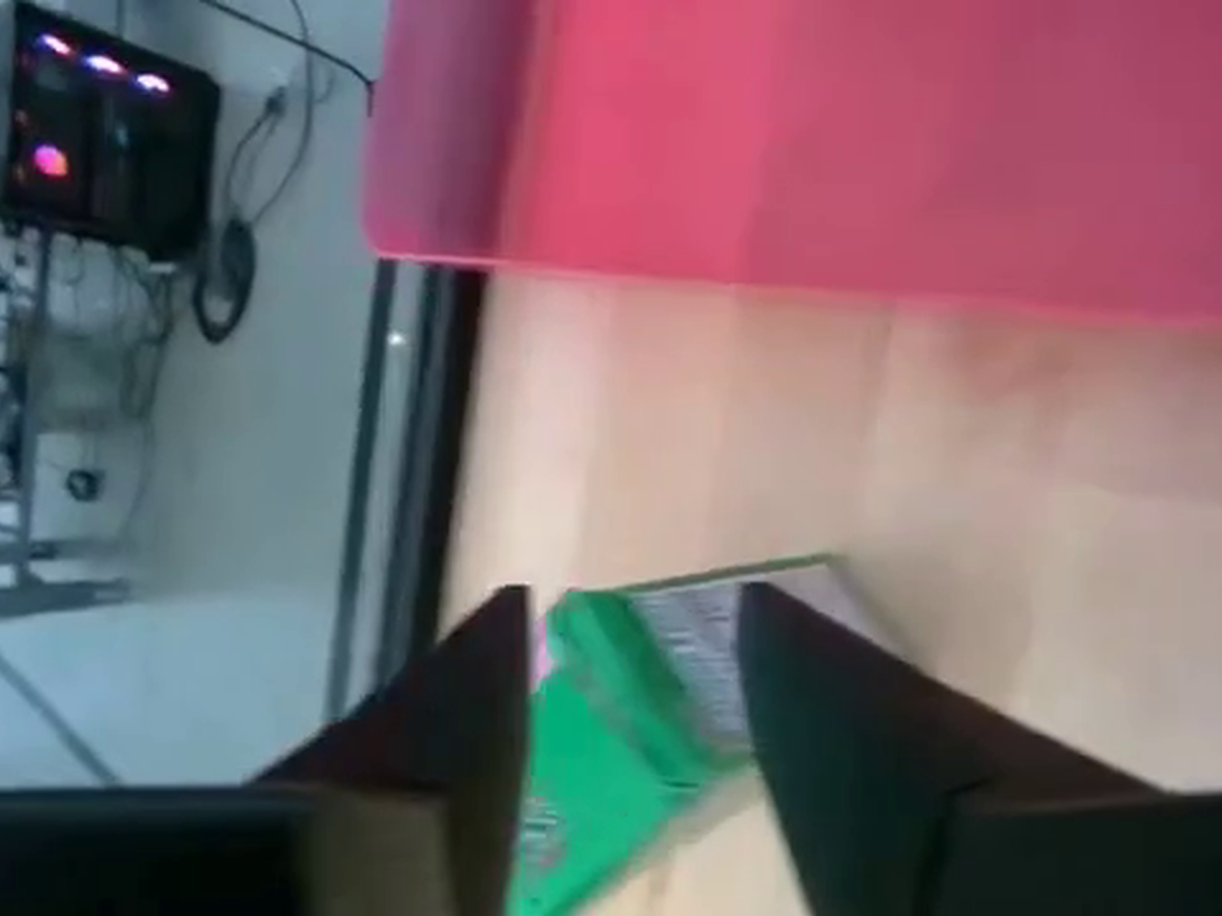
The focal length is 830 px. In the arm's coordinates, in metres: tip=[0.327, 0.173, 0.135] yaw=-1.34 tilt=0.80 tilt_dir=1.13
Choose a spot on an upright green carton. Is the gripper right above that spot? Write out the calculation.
Upright green carton: pixel (613, 728)
Going straight down, the gripper lands at: (925, 585)
Gap right in the picture ≈ -0.018 m
Gap up in the picture ≈ -0.021 m
Picture right, in the arm's axes = (cos(yaw), sin(yaw)) = (cos(-1.34), sin(-1.34)) = (0.229, -0.973)
Picture up, in the arm's axes = (-sin(yaw), cos(yaw)) = (0.973, 0.229)
Move = gap right × picture right + gap up × picture up = -0.018 × (0.229, -0.973) + (-0.021) × (0.973, 0.229) = (-0.025, 0.013) m
New position = tip + move = (0.327, 0.173) + (-0.025, 0.013) = (0.302, 0.186) m
Length of the move = √((-0.025)² + 0.013²) = 0.028 m
Lined up (within 0.02 m)? 0.028 ≥ 0.02, so no
